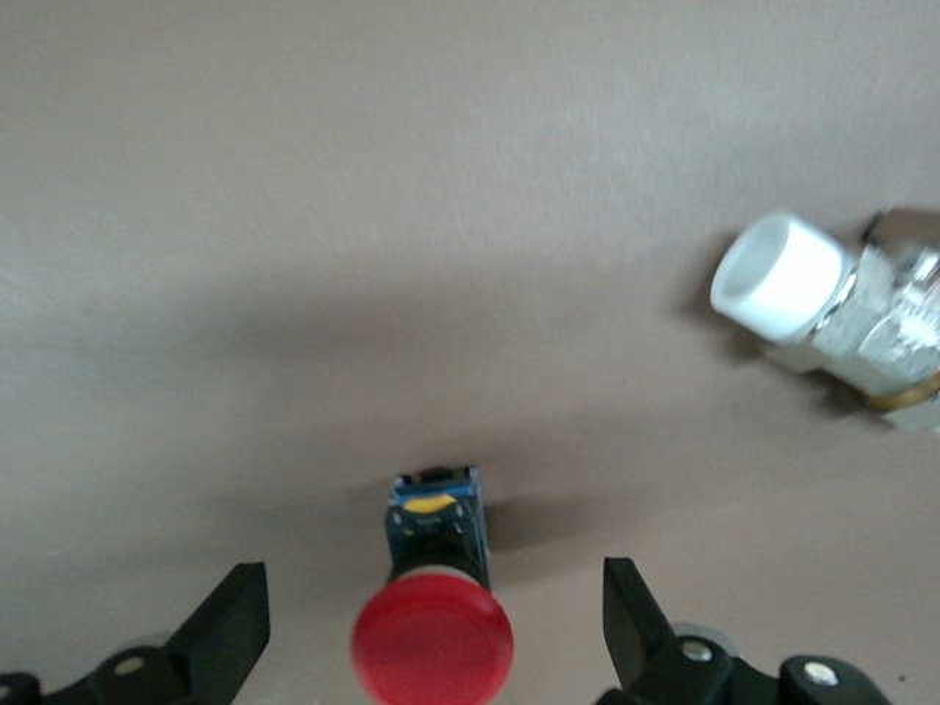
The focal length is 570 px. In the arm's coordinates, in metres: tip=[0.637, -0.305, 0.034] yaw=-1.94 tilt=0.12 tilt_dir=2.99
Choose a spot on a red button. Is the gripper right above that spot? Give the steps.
Red button: pixel (431, 646)
Where the gripper would land: (438, 574)
Gap right in the image ≈ -0.001 m
Gap up in the image ≈ 0.002 m
Image right, in the arm's axes = (cos(yaw), sin(yaw)) = (cos(-1.94), sin(-1.94)) = (-0.361, -0.933)
Image up, in the arm's axes = (-sin(yaw), cos(yaw)) = (0.933, -0.361)
Move = gap right × image right + gap up × image up = -0.001 × (-0.361, -0.933) + 0.002 × (0.933, -0.361) = (0.002, 0.000) m
Goal = tip + move = (0.637, -0.305) + (0.002, 0.000) = (0.639, -0.305) m
Distance to move = √(0.002² + 0.000²) = 0.002 m
Lined up (within 0.02 m)? 0.002 < 0.02, so yes
